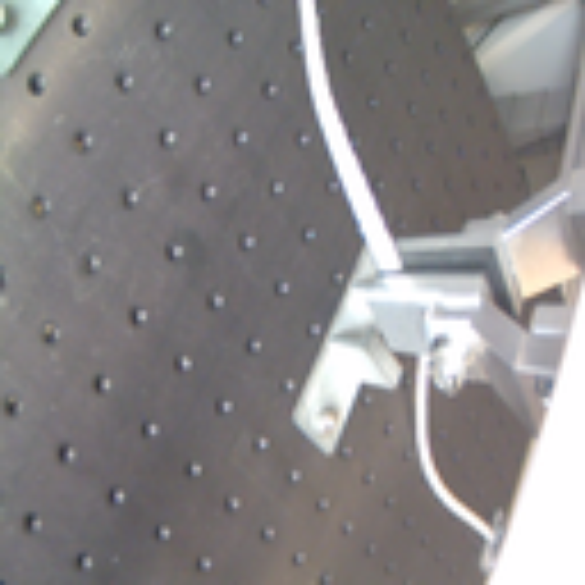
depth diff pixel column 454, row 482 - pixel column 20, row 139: 16.5 centimeters
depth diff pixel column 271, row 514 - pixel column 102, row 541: 4.9 centimeters
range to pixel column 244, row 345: 21.4 centimeters
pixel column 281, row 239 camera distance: 22.4 centimeters
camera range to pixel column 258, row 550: 22.1 centimeters
